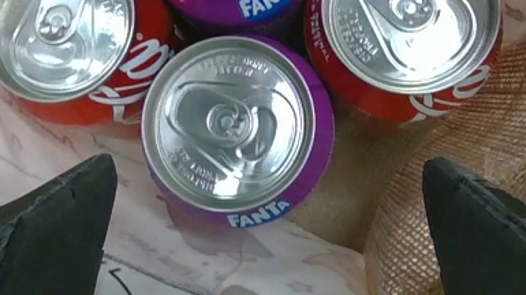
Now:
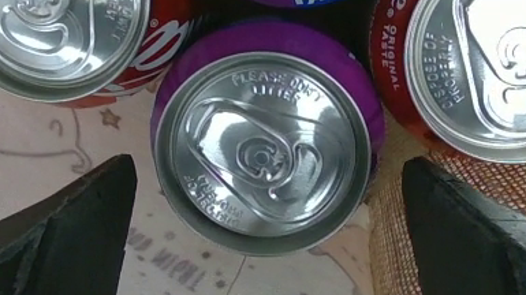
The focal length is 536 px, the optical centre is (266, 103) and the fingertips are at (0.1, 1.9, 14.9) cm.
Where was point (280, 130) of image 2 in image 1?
[240, 98]
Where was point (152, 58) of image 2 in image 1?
[140, 67]
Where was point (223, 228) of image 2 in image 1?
[201, 191]
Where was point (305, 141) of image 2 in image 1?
[261, 104]
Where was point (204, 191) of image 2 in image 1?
[182, 161]
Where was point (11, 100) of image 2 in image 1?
[33, 138]
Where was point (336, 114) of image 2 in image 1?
[283, 80]
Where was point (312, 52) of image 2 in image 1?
[259, 38]
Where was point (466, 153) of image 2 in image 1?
[388, 91]
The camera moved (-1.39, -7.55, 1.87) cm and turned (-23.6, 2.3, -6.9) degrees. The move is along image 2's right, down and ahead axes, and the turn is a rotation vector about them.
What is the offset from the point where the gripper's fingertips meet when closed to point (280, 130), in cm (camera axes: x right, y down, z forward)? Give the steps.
In image 1: (240, 98)
Lens distortion: small
Without the rotation = (240, 98) rotated by (23.6, -2.3, 6.9) degrees = (230, -142)
Parallax in y = -142 - 130 = -272 px
Pixels from centre = -142 - 103 = -245 px
Depth = (focal length × move down - pixels from centre × move ahead) / parallax = (536 × (-7.55) - (-245) × 1.87) / (-272) = (-4046.8 - (-458.15)) / (-272) = -3588.65 / (-272) = 13.2 cm
Right of the camera = (x - centre x) × depth / focal length = (280 - 266) × 13.2 / 536 = 0.3 cm
Down from the camera = (y - centre y) × depth / focal length = (130 - 103) × 13.2 / 536 = 0.7 cm
From the fingertips = (right, down, depth) - fingertips = (0.3, 0.7, 13.2) - (0.1, 1.9, 14.9) = (0.2, -1.2, -1.7) cm
Between the fingers? no
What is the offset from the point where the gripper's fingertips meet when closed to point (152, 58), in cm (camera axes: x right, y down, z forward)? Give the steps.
In image 1: (140, 67)
Lens distortion: small
Without the rotation = (140, 67) rotated by (23.6, -2.3, 6.9) degrees = (119, -196)
Parallax in y = -196 - 58 = -254 px
Pixels from centre = -196 - 103 = -299 px
Depth = (focal length × move down - pixels from centre × move ahead) / parallax = (536 × (-7.55) - (-299) × 1.87) / (-254) = (-4046.8 - (-559.13)) / (-254) = -3487.67 / (-254) = 13.7 cm
Right of the camera = (x - centre x) × depth / focal length = (152 - 266) × 13.7 / 536 = -2.9 cm
Down from the camera = (y - centre y) × depth / focal length = (58 - 103) × 13.7 / 536 = -1.2 cm
From the fingertips = (right, down, depth) - fingertips = (-2.9, -1.2, 13.7) - (0.1, 1.9, 14.9) = (-3.0, -3.1, -1.2) cm
Between the fingers? no
